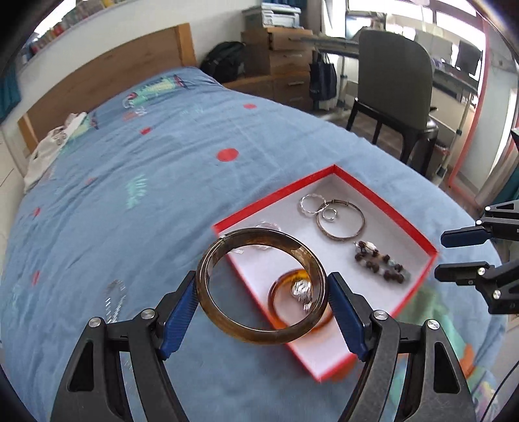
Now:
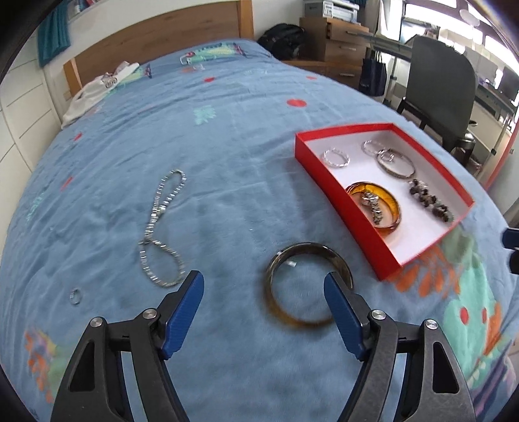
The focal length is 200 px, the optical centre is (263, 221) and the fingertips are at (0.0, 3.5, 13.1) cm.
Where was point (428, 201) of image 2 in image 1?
[378, 265]
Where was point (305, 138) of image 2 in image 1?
[224, 226]
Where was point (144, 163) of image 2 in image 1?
[88, 268]
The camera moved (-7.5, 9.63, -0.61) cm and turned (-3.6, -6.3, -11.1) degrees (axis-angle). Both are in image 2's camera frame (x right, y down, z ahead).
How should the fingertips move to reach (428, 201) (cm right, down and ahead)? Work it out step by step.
In image 1: (378, 265)
Lens distortion: too large to triangulate
Estimated depth ≈ 20.2 cm
Right of the camera ≈ 22.5 cm
Down from the camera ≈ -2.7 cm
From the fingertips = (right, down, depth) − fingertips = (22.5, -2.7, 20.2) − (0.0, 3.5, 13.1) = (22.5, -6.2, 7.1) cm
Between the fingers? no
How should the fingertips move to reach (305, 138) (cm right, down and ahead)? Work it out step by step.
In image 1: (224, 226)
Lens distortion: too large to triangulate
Estimated depth ≈ 25.0 cm
Right of the camera ≈ 5.7 cm
Down from the camera ≈ -11.2 cm
From the fingertips = (right, down, depth) − fingertips = (5.7, -11.2, 25.0) − (0.0, 3.5, 13.1) = (5.7, -14.7, 11.9) cm
Between the fingers? no
